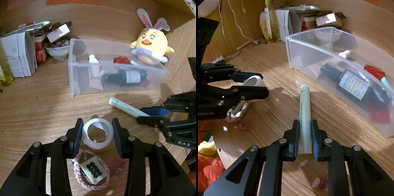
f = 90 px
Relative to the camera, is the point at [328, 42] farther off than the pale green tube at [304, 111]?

Yes

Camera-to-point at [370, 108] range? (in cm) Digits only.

10.3

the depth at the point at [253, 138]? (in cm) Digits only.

12.6

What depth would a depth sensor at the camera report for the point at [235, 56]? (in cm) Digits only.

31.4

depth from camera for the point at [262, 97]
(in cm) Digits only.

12.6

